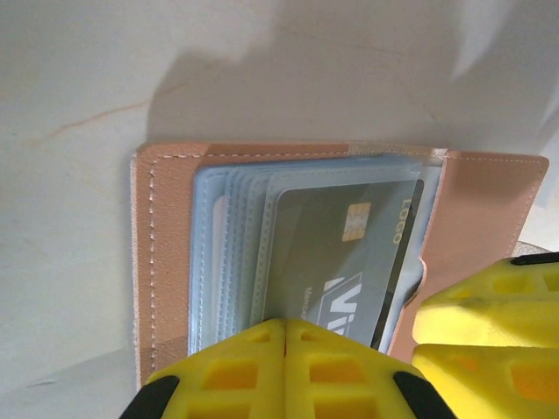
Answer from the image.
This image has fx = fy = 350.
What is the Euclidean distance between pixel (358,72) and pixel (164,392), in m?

Approximately 0.089 meters.

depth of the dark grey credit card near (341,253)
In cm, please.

Approximately 10.0 centimeters.

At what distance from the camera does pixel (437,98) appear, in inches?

Approximately 4.7 inches.

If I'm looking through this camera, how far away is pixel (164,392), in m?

Approximately 0.059 meters.

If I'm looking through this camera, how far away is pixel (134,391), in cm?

Approximately 9.2 centimeters.

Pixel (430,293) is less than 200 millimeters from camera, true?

Yep.

